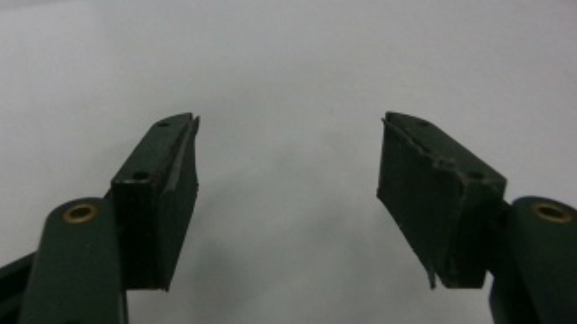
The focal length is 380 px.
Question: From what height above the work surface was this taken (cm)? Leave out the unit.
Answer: 11.0

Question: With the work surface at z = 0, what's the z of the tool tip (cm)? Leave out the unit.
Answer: 1.8

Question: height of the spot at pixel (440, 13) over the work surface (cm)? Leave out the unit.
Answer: 0.0

